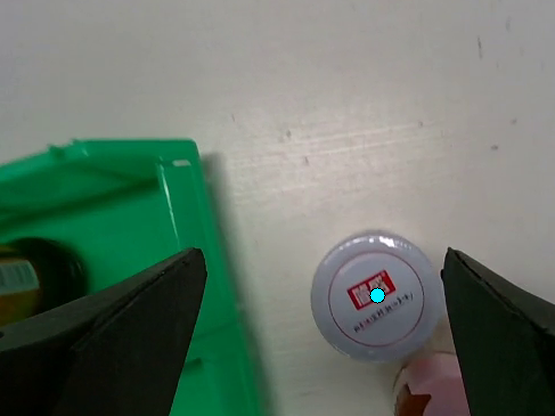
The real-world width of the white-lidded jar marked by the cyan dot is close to 0.061 m.
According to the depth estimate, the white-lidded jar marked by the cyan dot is 0.207 m from the camera.
